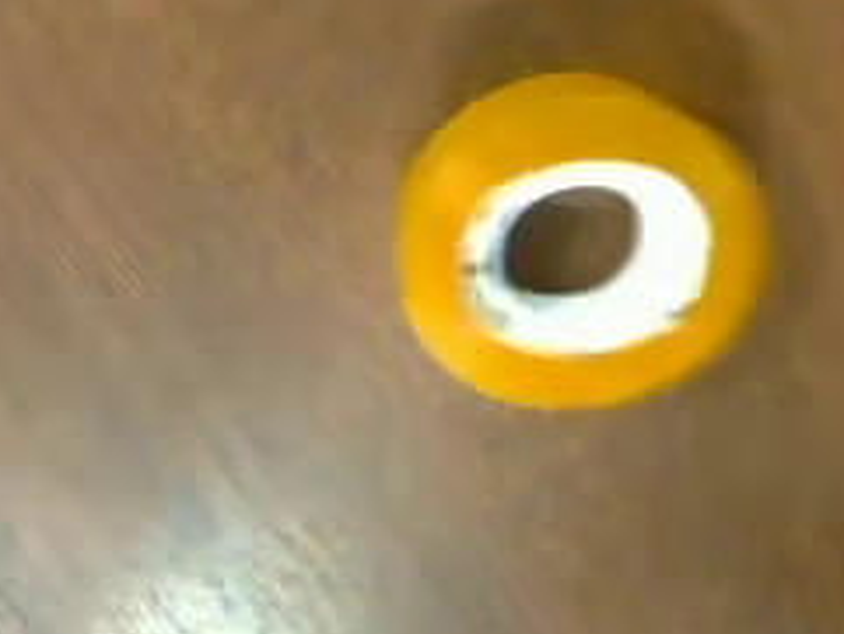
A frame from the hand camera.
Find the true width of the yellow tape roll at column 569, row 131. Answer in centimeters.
I'd estimate 5.9 centimeters.

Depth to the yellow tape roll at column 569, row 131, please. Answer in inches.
The yellow tape roll at column 569, row 131 sits about 6.9 inches away.

